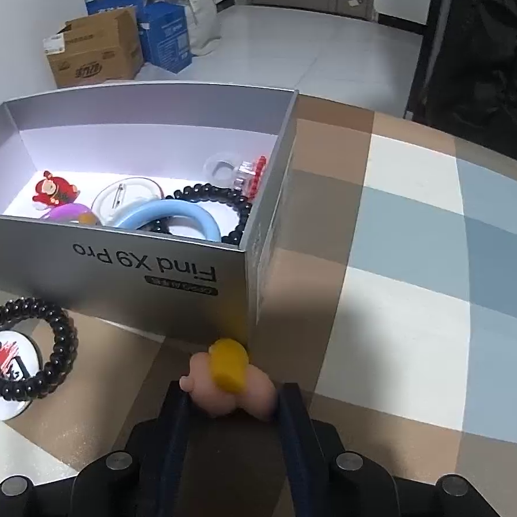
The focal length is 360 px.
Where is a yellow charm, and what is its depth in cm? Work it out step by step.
Position in the image: (227, 354)
Opposite edges: (210, 365), (246, 365)
Span in the image = 246 - 210 = 36 px
Actual span ≈ 1.2 cm
Distance = focal length × actual span / span in the image = 360 × 1.2 / 36 = 12.0 cm
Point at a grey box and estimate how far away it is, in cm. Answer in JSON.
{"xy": [189, 289], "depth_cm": 10.6}
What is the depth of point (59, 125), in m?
0.17
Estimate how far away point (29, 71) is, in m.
0.80
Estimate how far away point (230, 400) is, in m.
0.11
